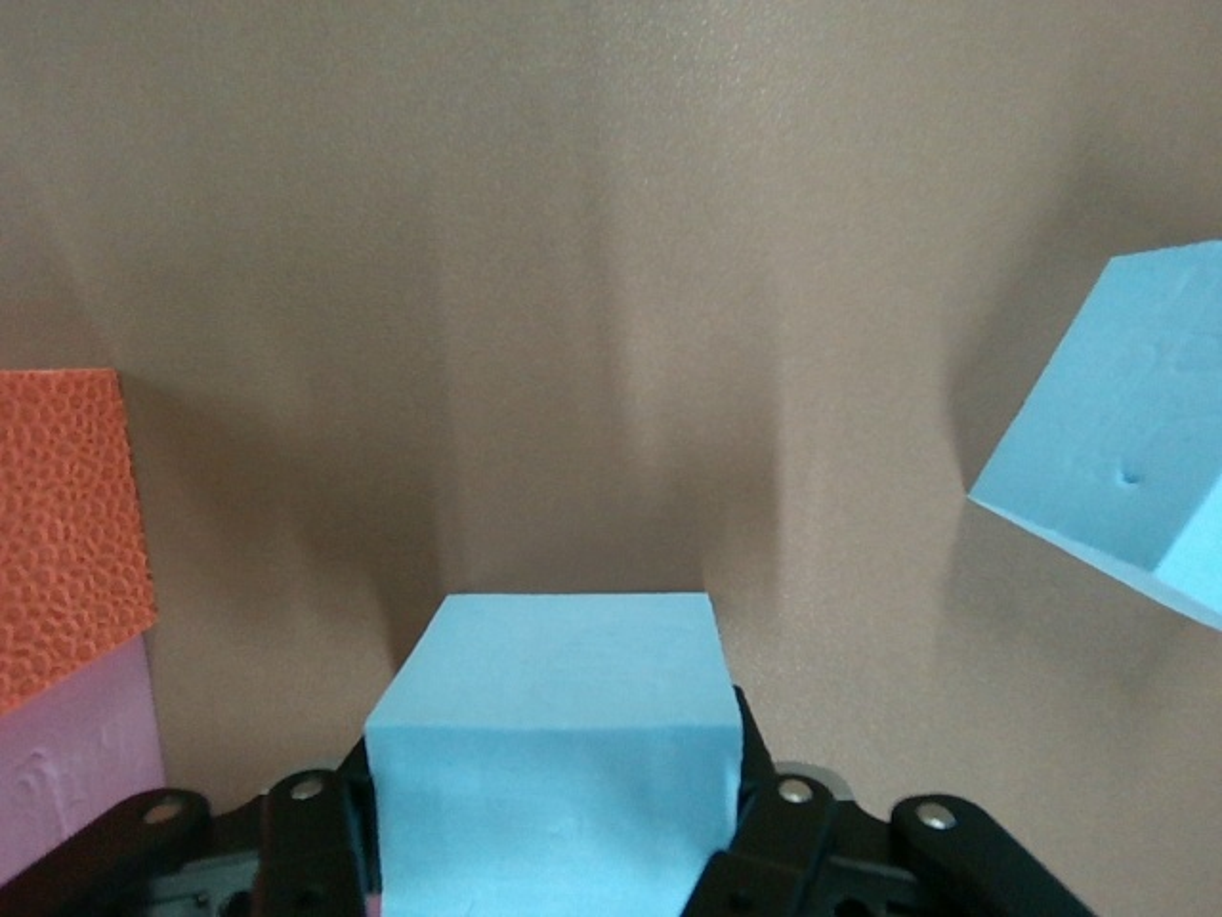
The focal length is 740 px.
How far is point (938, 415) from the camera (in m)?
0.17
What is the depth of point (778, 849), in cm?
9.6
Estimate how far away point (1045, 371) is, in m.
0.17
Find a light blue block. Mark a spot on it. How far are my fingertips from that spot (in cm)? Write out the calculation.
Where the fingertips would meet: at (570, 746), depth ≈ 16.4 cm
Light blue block: at (554, 740), depth ≈ 11.9 cm
Forward = object depth − fingertip depth = 11.9 − 16.4 = -4.5 cm
Right of the fingertips ≈ 0.0 cm
Down from the fingertips ≈ -1.8 cm
Total distance = √(forward² + right² + down²) = √((-4.5)² + 0.0² + (-1.8)²) = 4.8 cm
